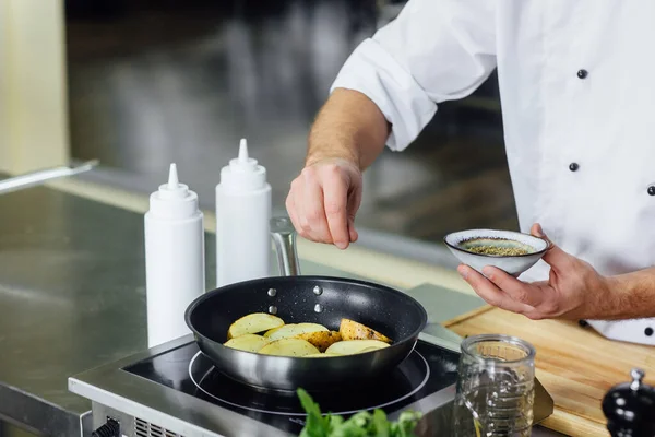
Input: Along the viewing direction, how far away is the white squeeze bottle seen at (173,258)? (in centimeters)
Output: 195.5 centimeters.
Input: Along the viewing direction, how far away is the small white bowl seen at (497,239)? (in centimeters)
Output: 186.8 centimeters.
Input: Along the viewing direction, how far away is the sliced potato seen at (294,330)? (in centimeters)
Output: 185.6 centimeters.
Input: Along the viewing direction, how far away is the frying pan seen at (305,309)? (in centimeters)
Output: 194.8 centimeters.
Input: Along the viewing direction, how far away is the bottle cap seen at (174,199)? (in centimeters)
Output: 195.2 centimeters.
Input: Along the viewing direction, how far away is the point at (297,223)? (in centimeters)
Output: 205.2 centimeters.
